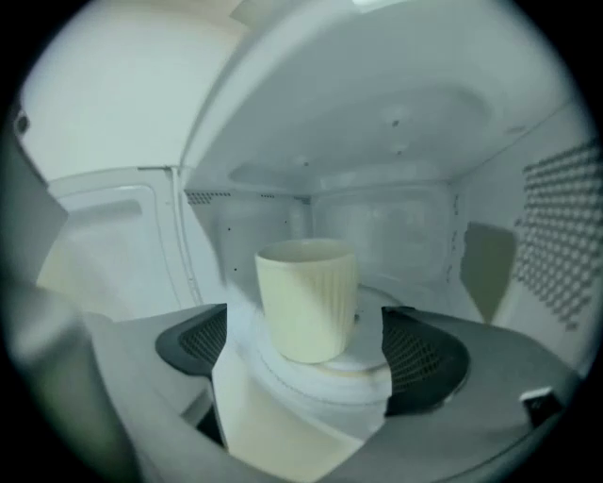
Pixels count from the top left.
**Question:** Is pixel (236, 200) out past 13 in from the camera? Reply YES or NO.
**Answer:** NO

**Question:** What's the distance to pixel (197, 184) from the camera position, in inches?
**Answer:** The distance between the lens and pixel (197, 184) is 5.1 in.

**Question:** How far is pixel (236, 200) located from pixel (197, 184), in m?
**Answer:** The 3D distance between pixel (236, 200) and pixel (197, 184) comes to 0.059 m.

